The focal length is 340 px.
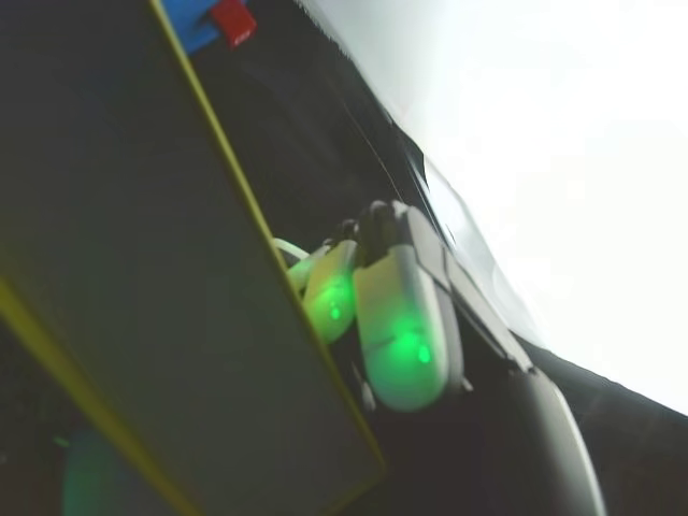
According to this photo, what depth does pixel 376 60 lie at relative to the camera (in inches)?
10.70
